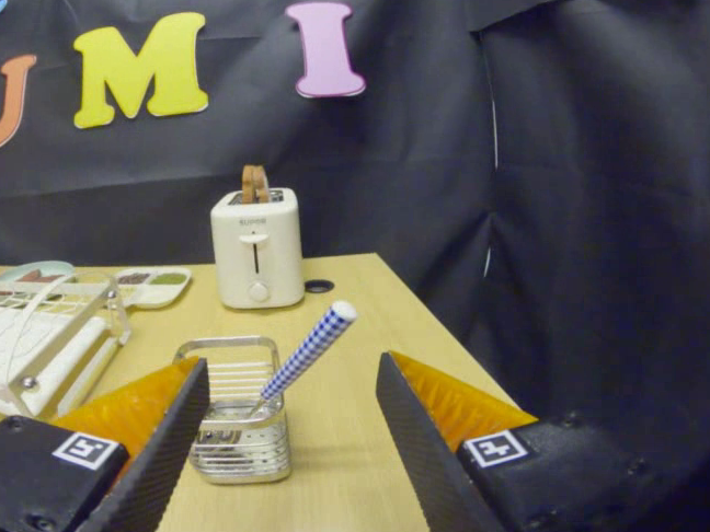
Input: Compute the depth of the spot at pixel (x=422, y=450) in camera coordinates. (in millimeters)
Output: 91 millimeters.
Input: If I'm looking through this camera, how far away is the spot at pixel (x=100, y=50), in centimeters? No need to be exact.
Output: Roughly 53 centimeters from the viewpoint.
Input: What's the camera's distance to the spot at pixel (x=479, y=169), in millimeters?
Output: Roughly 873 millimeters.
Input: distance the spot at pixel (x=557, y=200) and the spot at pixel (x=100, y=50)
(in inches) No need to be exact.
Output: Approximately 46 inches.
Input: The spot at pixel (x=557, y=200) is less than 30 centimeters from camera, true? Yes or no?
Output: No
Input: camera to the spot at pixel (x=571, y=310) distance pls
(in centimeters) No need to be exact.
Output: The depth is 66 centimeters.
